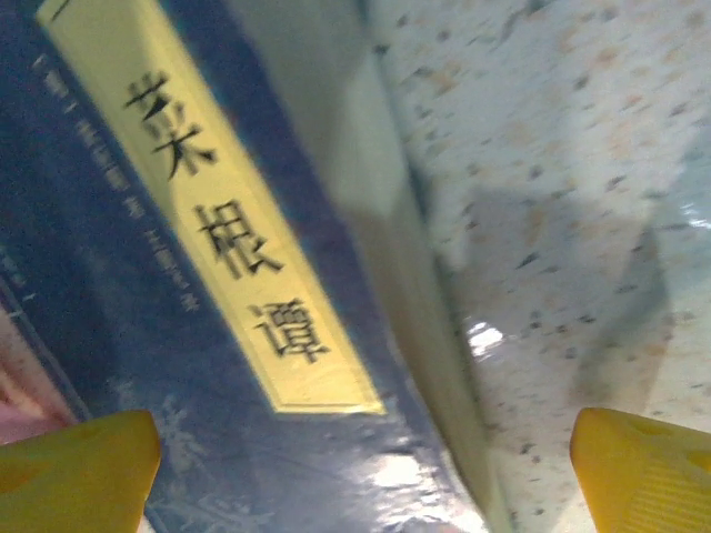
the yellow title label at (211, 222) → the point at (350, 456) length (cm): 6.4
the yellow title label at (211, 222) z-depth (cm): 8.0
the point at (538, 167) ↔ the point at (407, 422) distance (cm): 5.7
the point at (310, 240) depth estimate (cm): 7.1
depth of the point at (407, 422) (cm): 9.0
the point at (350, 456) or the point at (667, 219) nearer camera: point at (667, 219)
